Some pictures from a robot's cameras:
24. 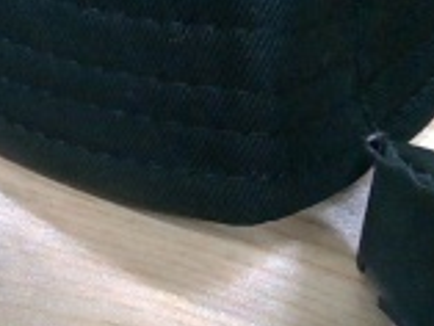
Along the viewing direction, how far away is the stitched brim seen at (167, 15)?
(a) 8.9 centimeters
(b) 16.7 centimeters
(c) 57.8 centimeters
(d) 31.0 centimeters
a

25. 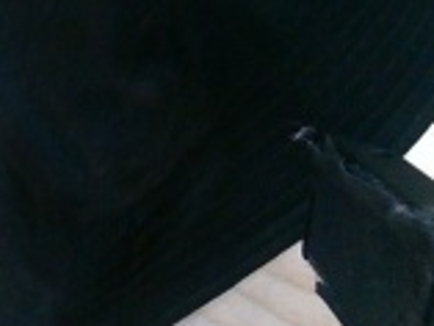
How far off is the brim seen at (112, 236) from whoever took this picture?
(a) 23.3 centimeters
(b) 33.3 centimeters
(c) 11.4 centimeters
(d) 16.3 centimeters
d

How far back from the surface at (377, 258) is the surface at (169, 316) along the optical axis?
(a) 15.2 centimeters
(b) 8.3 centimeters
b

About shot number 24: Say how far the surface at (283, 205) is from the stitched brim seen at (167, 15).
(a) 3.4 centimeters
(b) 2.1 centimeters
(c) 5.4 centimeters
a

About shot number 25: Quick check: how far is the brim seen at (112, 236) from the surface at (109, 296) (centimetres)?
1.7 centimeters

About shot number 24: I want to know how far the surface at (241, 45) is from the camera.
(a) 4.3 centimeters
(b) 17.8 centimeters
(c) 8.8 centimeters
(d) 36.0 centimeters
c

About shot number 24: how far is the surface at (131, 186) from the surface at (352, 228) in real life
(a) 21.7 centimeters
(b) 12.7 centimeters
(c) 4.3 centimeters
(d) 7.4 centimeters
c

